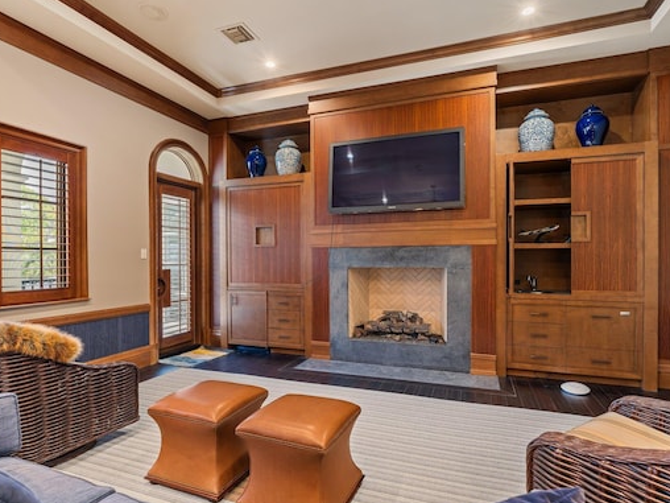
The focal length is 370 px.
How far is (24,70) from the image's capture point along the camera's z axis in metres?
3.17

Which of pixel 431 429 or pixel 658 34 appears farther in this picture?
pixel 658 34

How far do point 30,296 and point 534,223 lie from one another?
16.5 feet

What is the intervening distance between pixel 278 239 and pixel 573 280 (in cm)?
332

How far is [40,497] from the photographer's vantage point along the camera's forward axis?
3.90ft

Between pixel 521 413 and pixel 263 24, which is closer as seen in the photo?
pixel 521 413

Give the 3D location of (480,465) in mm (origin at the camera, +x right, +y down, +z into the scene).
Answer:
(869, 1272, 2179)

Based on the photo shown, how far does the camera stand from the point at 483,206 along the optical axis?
12.7 feet

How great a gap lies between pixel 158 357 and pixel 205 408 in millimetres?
3041

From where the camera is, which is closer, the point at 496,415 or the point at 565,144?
the point at 496,415

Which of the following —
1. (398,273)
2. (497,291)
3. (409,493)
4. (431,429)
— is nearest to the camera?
(409,493)

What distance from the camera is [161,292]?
4.68 m

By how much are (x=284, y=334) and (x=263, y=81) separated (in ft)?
10.4

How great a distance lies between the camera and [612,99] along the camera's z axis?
159 inches

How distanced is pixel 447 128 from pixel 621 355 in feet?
9.16

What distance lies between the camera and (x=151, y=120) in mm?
4398

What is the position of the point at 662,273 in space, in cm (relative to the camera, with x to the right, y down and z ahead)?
(310, 21, 346)

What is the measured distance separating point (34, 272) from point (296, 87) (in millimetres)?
3281

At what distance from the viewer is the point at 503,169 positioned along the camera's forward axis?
3831 mm

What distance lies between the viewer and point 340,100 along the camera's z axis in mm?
4406

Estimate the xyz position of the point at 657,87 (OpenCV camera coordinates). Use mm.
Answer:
(3058, -1548, 3490)

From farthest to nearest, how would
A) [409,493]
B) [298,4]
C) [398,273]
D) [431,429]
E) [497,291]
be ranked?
[398,273], [497,291], [298,4], [431,429], [409,493]

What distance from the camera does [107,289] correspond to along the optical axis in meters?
3.87
